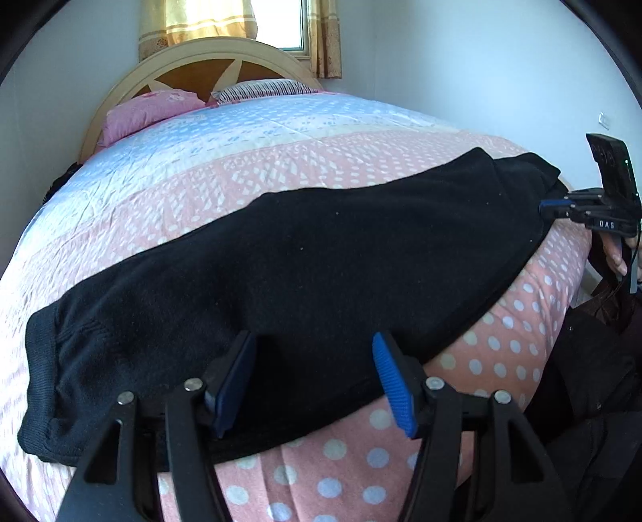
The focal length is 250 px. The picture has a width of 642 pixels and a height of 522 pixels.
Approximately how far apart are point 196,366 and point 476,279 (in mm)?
187

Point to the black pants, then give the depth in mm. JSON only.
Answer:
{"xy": [301, 281], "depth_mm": 148}

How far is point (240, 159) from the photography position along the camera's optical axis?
34.0 centimetres

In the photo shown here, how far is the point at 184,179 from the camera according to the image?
11.98 inches

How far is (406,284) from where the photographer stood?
0.147m

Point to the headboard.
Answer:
(209, 60)

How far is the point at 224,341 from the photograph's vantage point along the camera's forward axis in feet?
0.397

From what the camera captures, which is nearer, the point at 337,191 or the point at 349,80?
the point at 337,191

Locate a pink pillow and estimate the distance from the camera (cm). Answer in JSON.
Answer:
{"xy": [149, 113], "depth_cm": 84.6}

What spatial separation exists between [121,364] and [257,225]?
13.6 cm

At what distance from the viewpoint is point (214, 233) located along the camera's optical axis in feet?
0.578

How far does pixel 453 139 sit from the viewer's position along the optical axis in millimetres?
463

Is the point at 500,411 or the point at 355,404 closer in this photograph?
the point at 500,411

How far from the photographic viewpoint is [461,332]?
13.4 cm

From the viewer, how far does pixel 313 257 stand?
15.9 cm

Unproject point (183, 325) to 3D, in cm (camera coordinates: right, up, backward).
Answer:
(-7.5, -2.8, -12.6)

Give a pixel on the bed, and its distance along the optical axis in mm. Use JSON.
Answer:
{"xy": [281, 161], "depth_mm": 326}

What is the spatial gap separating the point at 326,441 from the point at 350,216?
0.501 ft

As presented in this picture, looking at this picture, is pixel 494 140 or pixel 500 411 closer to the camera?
pixel 500 411

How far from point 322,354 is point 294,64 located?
81.50 inches

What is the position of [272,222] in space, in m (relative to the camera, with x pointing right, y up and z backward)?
(-0.031, 0.040, -0.179)

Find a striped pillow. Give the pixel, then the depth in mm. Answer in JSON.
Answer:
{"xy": [261, 88], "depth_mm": 1171}
